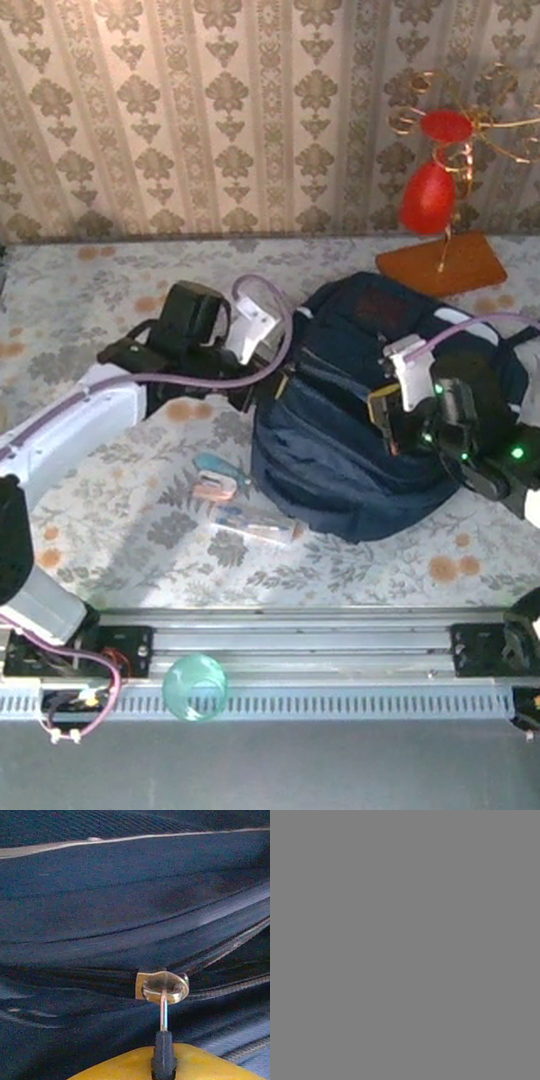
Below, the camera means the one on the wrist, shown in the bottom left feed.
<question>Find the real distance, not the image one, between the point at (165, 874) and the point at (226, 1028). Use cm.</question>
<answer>5.3cm.</answer>
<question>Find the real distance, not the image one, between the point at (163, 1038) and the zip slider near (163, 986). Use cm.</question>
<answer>1.3cm.</answer>
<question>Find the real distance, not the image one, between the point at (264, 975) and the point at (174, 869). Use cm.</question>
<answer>4.6cm.</answer>
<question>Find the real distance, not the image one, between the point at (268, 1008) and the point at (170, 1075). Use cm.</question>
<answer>5.2cm.</answer>
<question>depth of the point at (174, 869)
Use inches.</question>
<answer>4.4in.</answer>
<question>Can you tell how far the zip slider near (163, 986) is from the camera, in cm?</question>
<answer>8.3cm.</answer>
